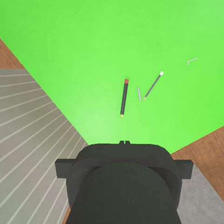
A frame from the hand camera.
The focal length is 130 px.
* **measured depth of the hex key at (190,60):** 40.8cm
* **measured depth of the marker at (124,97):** 45.1cm
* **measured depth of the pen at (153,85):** 43.8cm
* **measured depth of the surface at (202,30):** 38.3cm
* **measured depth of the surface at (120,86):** 45.5cm
